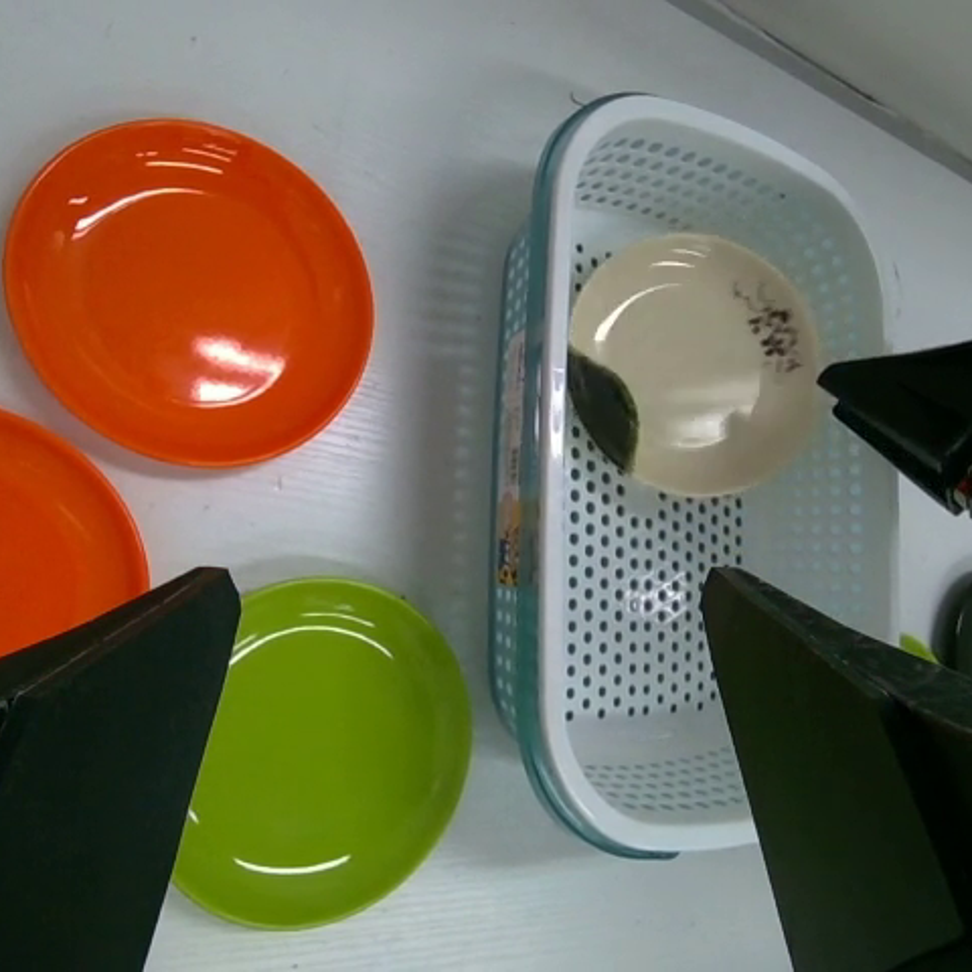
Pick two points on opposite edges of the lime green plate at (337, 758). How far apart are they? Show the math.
Real size ≈ 14.9 cm
Edges: (292, 927), (379, 590)
Size in pixels = √((379 − 292)² + (927 − 590)²) = 348 px
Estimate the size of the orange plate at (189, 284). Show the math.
Real size ≈ 14.8 cm
Edges: (71, 410), (305, 176)
Size in pixels = √((305 − 71)² + (410 − 176)²) = 331 px
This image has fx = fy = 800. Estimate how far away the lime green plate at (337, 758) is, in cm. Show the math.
Depth = focal length × real size ÷ size in pixels = 800 × 14.9 ÷ 348 = 34.3 cm
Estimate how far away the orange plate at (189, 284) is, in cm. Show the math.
Depth = focal length × real size ÷ size in pixels = 800 × 14.8 ÷ 331 = 35.8 cm
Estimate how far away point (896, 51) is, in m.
0.59
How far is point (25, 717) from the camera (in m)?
0.09
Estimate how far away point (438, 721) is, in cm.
38.4
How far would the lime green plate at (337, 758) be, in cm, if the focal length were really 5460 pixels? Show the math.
Depth = focal length × real size ÷ size in pixels = 5460 × 14.9 ÷ 348 = 233.8 cm
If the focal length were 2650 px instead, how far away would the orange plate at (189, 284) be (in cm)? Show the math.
Depth = focal length × real size ÷ size in pixels = 2650 × 14.8 ÷ 331 = 118.5 cm
